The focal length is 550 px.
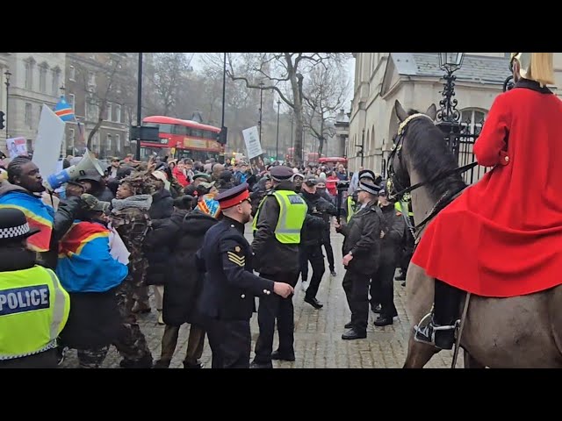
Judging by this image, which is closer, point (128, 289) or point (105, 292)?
point (105, 292)

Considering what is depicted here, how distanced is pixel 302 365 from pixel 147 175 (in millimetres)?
3340

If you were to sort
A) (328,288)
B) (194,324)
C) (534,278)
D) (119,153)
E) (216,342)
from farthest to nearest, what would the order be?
1. (119,153)
2. (328,288)
3. (194,324)
4. (216,342)
5. (534,278)

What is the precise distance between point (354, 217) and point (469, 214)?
430 cm

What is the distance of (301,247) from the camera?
9.19m

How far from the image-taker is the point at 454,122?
831 cm

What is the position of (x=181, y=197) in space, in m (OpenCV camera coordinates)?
(-1.27, -0.16, 7.06)

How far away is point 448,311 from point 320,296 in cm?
624

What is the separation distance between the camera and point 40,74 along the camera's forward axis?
154 ft

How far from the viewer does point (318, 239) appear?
9.29 metres

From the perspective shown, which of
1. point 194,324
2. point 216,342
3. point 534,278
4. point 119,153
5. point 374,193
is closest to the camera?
point 534,278

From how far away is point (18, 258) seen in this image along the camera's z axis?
3.27 meters

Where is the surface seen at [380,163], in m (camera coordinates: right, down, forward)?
(3.57, -1.68, 19.83)

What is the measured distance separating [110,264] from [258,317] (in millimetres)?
2008

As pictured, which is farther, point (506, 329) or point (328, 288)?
point (328, 288)

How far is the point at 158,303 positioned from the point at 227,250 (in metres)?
4.38

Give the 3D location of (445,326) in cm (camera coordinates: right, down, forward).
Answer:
(115, 81, 387)

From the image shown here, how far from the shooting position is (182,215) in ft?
21.9

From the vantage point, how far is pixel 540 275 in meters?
3.49

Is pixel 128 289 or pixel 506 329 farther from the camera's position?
pixel 128 289

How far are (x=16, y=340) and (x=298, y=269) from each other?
4.01 meters

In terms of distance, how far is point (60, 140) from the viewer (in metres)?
6.95

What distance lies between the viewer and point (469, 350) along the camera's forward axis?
153 inches
